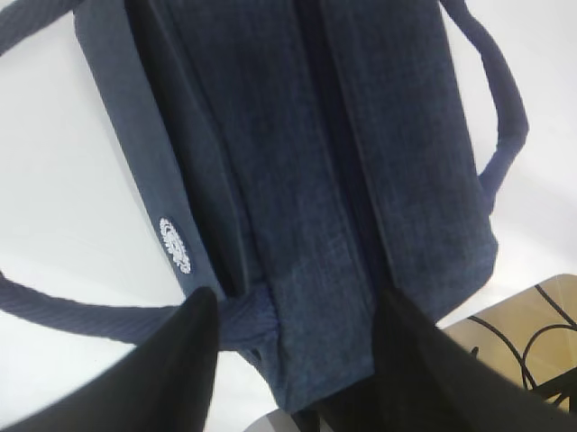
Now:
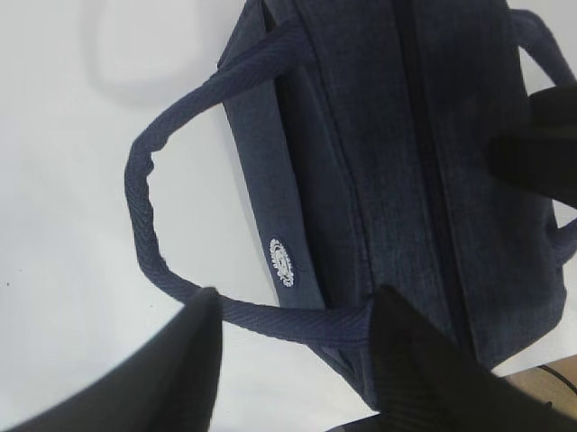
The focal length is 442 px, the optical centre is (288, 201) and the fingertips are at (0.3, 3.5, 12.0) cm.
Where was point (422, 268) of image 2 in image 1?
[330, 235]
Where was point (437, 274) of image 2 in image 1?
[351, 241]
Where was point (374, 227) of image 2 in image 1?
[256, 188]
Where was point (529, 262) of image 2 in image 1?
[463, 215]
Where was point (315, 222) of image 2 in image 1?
[200, 189]
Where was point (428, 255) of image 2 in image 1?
[338, 218]
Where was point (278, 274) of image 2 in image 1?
[173, 259]
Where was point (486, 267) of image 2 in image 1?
[413, 227]
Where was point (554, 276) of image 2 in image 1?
[488, 228]
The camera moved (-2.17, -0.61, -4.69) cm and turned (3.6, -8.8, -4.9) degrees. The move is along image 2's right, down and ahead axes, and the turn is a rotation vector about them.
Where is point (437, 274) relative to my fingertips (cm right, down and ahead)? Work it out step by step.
Same point in image 1: (351, 241)
Lens distortion: small
With the camera's turn undone = (351, 241) rotated by (-3.6, 8.8, 4.9) degrees = (418, 280)
Disparity in x = 418 - 437 = -19 px
Pixels from centre = 418 - 288 = 130 px
Depth = (focal length × move right - pixels from centre × move ahead) / disparity = (442 × (-2.17) - 130 × (-4.69)) / (-19) = (-959.14 - (-609.7)) / (-19) = -349.44 / (-19) = 18.4 cm
Right of the camera = (x - centre x) × depth / focal length = (437 - 288) × 18.4 / 442 = 6.2 cm
Down from the camera = (y - centre y) × depth / focal length = (274 - 201) × 18.4 / 442 = 3.0 cm
From the fingertips = (right, down, depth) - fingertips = (6.2, 3.0, 18.4) - (0.3, 3.5, 12.0) = (5.9, -0.5, 6.4) cm
Is that point where the fingertips would close? no
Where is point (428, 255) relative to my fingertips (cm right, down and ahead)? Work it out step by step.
Same point in image 1: (338, 218)
Lens distortion: small
With the camera's turn undone = (338, 218) rotated by (-3.6, 8.8, 4.9) degrees = (406, 254)
Disparity in x = 406 - 428 = -22 px
Pixels from centre = 406 - 288 = 118 px
Depth = (focal length × move right - pixels from centre × move ahead) / disparity = (442 × (-2.17) - 118 × (-4.69)) / (-22) = (-959.14 - (-553.42)) / (-22) = -405.72 / (-22) = 18.4 cm
Right of the camera = (x - centre x) × depth / focal length = (428 - 288) × 18.4 / 442 = 5.8 cm
Down from the camera = (y - centre y) × depth / focal length = (255 - 201) × 18.4 / 442 = 2.2 cm
From the fingertips = (right, down, depth) - fingertips = (5.8, 2.2, 18.4) - (0.3, 3.5, 12.0) = (5.5, -1.3, 6.4) cm
Is that point where the fingertips would close? no
